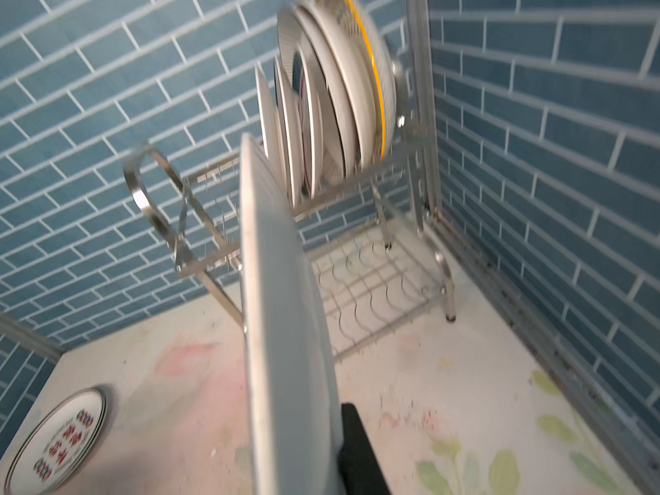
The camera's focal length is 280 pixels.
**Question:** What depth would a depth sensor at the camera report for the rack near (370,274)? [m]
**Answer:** 0.638 metres

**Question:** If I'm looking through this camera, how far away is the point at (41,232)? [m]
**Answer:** 0.618 metres

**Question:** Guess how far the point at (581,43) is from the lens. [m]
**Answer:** 0.285 metres

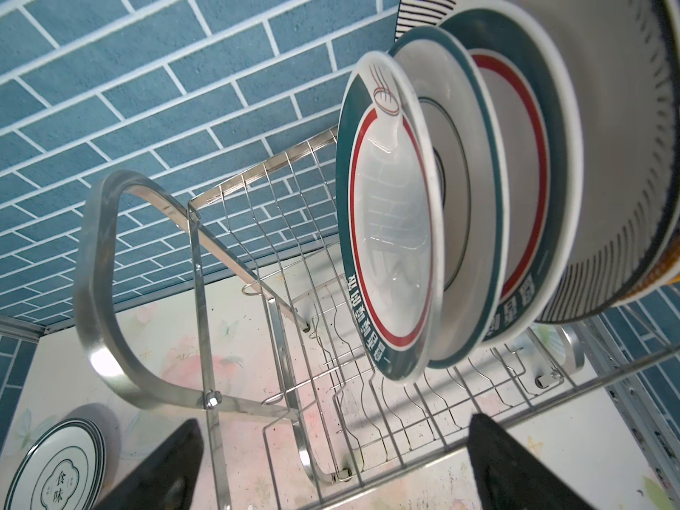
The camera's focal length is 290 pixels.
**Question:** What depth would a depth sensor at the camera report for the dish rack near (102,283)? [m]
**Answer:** 0.142 metres

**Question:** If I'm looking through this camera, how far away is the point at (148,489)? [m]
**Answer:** 0.064 metres

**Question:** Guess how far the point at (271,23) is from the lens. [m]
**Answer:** 0.319 metres

